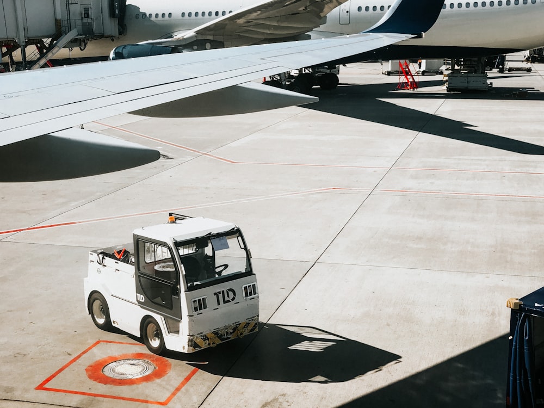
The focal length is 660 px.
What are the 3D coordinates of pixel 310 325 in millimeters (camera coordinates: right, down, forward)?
(585, 1828, 9898)

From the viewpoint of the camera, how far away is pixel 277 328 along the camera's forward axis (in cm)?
981

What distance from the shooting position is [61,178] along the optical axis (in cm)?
594

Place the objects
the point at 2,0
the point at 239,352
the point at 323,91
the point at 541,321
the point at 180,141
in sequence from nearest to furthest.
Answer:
the point at 541,321 < the point at 239,352 < the point at 180,141 < the point at 2,0 < the point at 323,91

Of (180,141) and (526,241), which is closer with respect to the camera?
(526,241)

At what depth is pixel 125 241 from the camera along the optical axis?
45.2ft

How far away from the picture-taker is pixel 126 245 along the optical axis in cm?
1034

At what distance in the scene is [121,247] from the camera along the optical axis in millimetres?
10305

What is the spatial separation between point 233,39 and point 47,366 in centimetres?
2737

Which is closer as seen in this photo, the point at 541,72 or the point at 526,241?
the point at 526,241

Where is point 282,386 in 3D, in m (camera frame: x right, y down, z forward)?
(0.13, 2.27, 8.20)

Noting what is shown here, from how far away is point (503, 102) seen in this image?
33.3 m

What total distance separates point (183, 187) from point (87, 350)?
9619 mm

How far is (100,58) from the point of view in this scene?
39938 mm

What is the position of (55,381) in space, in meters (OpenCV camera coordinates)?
(-2.72, 2.23, 8.27)

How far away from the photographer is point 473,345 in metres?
9.14

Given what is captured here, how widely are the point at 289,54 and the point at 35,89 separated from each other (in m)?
4.86

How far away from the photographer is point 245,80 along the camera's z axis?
27.0 ft

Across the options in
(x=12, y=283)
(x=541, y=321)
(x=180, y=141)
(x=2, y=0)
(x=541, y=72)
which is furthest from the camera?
(x=541, y=72)

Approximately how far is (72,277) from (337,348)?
531 cm

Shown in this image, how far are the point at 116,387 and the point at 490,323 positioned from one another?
5479 mm

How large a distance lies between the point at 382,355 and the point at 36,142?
17.6 ft

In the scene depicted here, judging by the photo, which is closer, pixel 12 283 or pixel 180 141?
pixel 12 283
